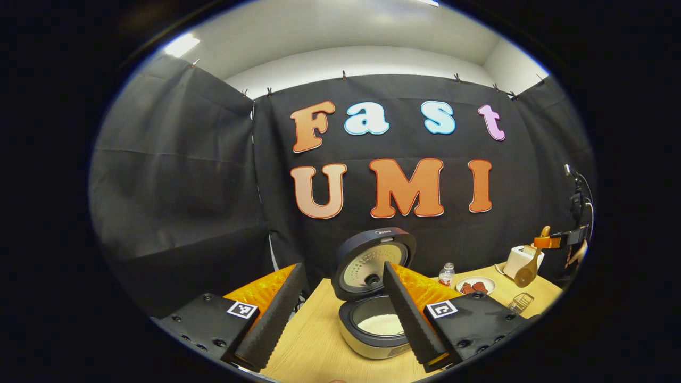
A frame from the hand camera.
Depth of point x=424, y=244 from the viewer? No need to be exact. about 29 inches
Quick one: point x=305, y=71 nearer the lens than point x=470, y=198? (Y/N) N
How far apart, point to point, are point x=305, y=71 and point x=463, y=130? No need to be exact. about 44 inches
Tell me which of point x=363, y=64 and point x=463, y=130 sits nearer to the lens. point x=463, y=130
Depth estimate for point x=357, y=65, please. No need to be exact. about 32 inches
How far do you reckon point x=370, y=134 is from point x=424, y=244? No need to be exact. about 27 inches
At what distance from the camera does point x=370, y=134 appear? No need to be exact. about 31 inches
